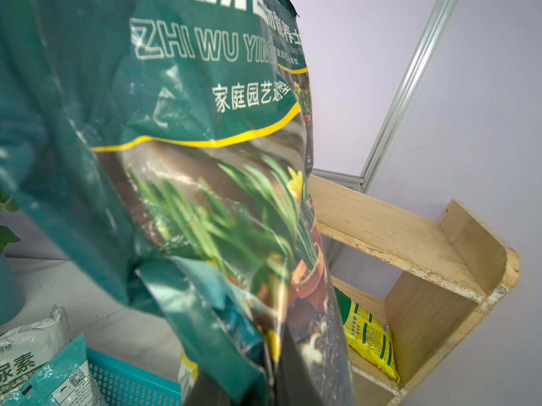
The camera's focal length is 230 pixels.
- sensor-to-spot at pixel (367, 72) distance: 619 mm
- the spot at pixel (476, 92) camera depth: 497 mm
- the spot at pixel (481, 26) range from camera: 492 mm
